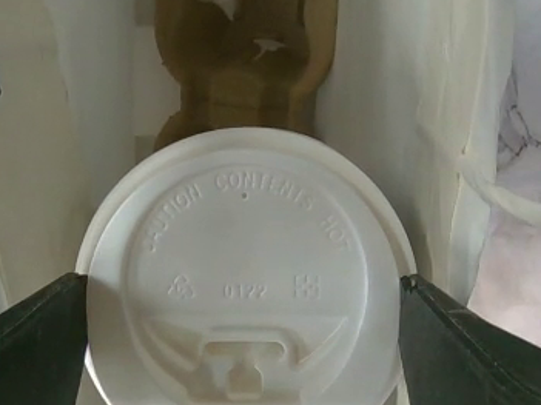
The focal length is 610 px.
Between the point at (521,103) and the point at (28,227), the more distant from the lens is the point at (521,103).
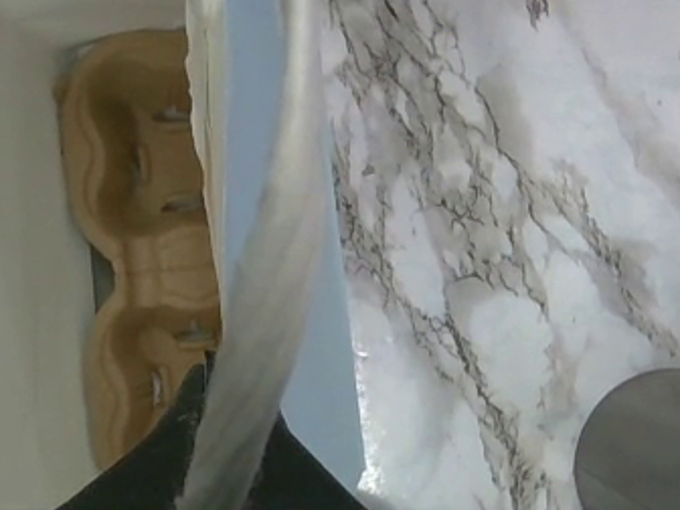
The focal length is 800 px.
Between the point at (132,274) and the point at (502,144), the more distant from the lens is the point at (502,144).
